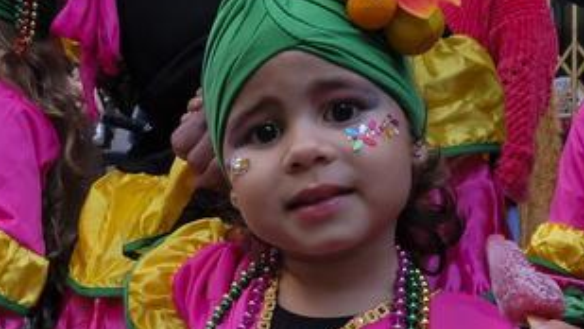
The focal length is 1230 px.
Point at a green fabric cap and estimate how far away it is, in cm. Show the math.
Pixel: (293, 27)
Opposite edges: (212, 29), (405, 61)
Apparent size = sqrt((405 - 212)^2 + (61 - 29)^2) = 196 px
True size ≈ 19.0 cm
Depth = focal length * true size / apparent size = 1230 * 19.0 / 196 = 119.2 cm
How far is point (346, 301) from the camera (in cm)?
121.1
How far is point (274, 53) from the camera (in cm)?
117.3
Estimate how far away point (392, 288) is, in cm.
121.0
